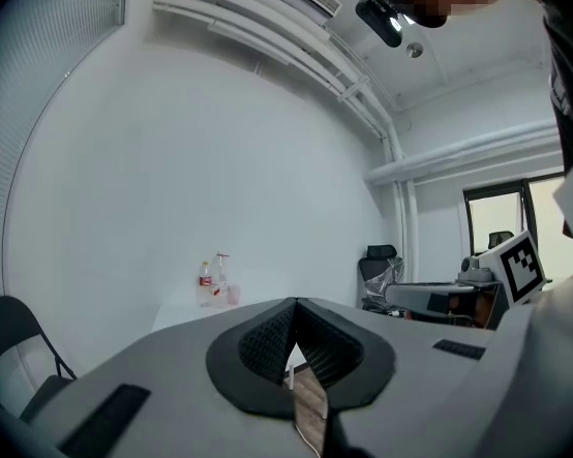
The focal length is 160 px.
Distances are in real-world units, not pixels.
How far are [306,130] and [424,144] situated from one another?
1.742m

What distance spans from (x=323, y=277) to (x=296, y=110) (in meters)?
1.726

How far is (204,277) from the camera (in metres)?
0.787

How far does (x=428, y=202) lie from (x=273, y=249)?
7.072ft

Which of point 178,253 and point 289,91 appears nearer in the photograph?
point 178,253

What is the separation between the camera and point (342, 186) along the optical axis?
5.544 feet

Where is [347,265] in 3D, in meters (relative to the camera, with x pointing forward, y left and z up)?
(1.585, -0.646, -0.394)

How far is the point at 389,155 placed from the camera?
1.929 metres

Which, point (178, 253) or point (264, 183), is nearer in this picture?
point (178, 253)

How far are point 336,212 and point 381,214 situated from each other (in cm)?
120.9

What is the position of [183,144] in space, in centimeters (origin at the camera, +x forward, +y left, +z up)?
(80.5, 65.0, 52.3)

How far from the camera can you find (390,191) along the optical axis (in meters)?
2.169

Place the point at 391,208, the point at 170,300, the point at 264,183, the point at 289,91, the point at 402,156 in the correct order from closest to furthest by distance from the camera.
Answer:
the point at 170,300, the point at 264,183, the point at 289,91, the point at 402,156, the point at 391,208

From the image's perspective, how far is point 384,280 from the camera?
1517mm

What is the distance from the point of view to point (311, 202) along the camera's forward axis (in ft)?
4.480

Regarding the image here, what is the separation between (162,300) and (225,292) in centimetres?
35.4

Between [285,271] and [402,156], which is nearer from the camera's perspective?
[285,271]

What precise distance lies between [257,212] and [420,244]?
210.5 centimetres

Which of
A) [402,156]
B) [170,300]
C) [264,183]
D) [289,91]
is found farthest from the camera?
[402,156]

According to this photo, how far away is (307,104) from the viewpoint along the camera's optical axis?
1.526 m

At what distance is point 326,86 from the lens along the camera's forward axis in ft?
4.416

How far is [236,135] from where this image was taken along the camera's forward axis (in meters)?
1.011

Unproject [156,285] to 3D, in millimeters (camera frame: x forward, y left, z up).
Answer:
(674, 687, -306)
